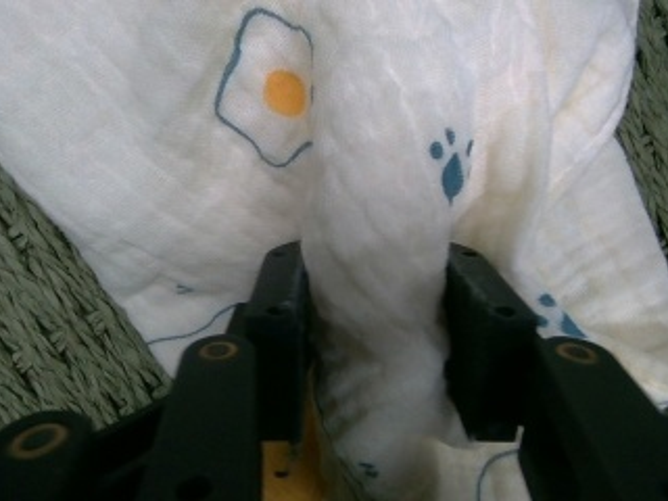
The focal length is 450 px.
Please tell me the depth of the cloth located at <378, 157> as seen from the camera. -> approx. 8.2 centimeters
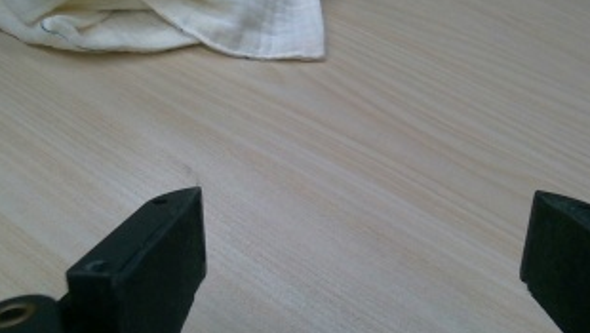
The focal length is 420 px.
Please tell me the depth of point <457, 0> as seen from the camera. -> approx. 31.7 centimeters
